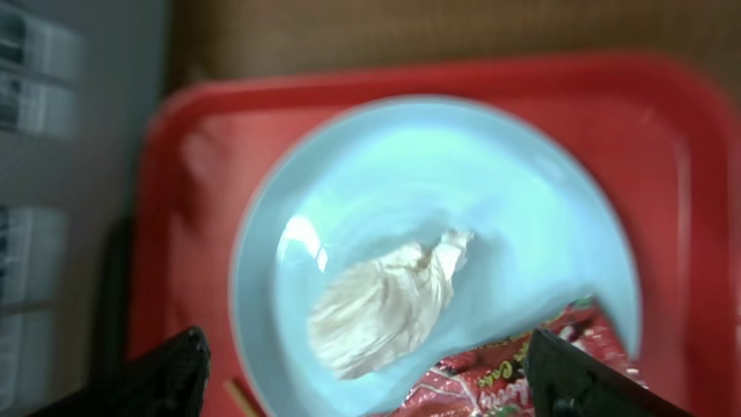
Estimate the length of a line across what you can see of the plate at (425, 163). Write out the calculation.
Actual size ≈ 17.9 cm
Opposite edges: (231, 288), (609, 206)
Size in the image = sqrt((609 - 231)^2 + (288 - 206)^2) = 387 px
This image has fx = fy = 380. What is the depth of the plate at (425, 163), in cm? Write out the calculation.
Depth = focal length * actual size / size in the image = 380 * 17.9 / 387 = 17.6 cm
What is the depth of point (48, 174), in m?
0.184
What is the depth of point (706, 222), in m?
0.155
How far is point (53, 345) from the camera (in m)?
0.190
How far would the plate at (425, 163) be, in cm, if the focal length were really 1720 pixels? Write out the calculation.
Depth = focal length * actual size / size in the image = 1720 * 17.9 / 387 = 79.6 cm
